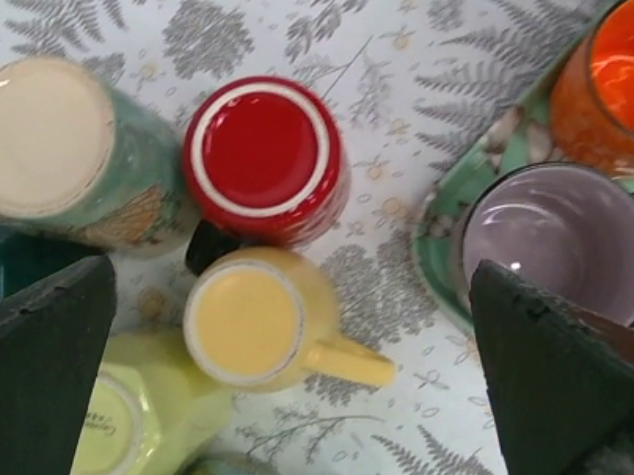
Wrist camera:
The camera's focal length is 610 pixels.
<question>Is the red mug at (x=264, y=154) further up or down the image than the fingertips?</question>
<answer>Up</answer>
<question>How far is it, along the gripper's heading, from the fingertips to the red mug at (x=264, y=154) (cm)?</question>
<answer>13.3 centimeters</answer>
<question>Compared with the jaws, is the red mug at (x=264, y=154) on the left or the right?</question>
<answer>Left</answer>
